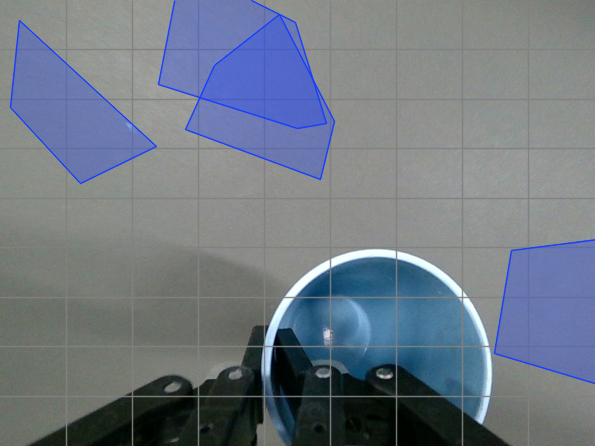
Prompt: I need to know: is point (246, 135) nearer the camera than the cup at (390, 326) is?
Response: No.

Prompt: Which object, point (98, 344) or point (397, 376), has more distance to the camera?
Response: point (98, 344)

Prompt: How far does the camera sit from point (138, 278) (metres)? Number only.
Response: 0.275

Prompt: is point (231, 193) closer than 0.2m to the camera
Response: No.

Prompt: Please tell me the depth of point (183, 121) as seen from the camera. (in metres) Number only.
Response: 0.271

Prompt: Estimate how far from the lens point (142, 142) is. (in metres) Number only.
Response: 0.270

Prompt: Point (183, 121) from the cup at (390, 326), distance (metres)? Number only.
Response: 0.206

